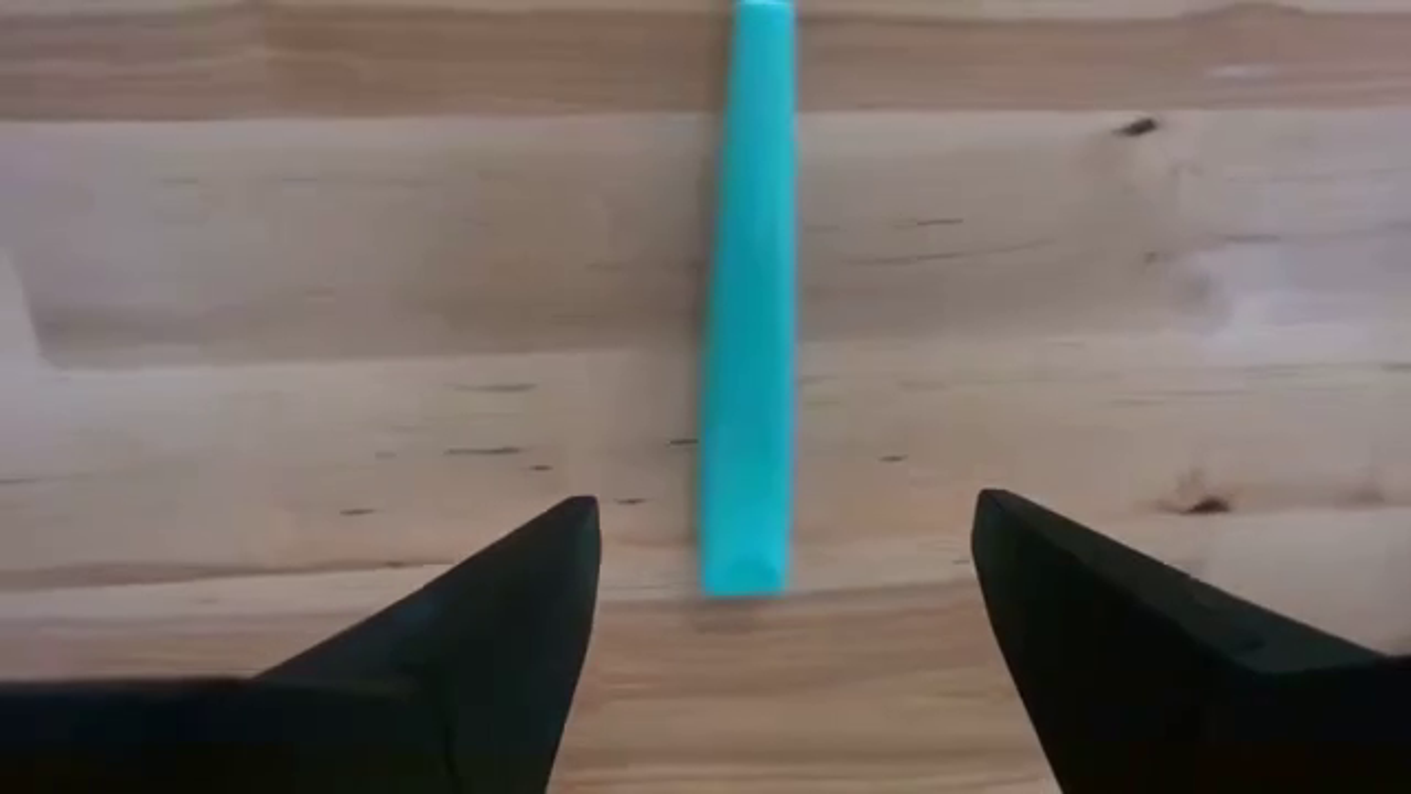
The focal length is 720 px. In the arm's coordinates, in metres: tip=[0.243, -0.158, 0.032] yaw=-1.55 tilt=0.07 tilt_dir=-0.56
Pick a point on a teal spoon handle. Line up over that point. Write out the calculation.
Teal spoon handle: at (748, 290)
Spot straight below the gripper: (766, 444)
Gap right in the picture ≈ -0.003 m
Gap up in the picture ≈ 0.030 m
Picture right, in the arm's axes = (cos(yaw), sin(yaw)) = (cos(-1.55), sin(-1.55)) = (0.021, -1.000)
Picture up, in the arm's axes = (-sin(yaw), cos(yaw)) = (1.000, 0.021)
Move = gap right × picture right + gap up × picture up = -0.003 × (0.021, -1.000) + 0.030 × (1.000, 0.021) = (0.030, 0.004) m
Target = tip + move = (0.243, -0.158) + (0.030, 0.004) = (0.273, -0.154) m
Distance to move = √(0.030² + 0.004²) = 0.030 m
Lined up already (within 0.02 m)? 0.030 ≥ 0.02, so no
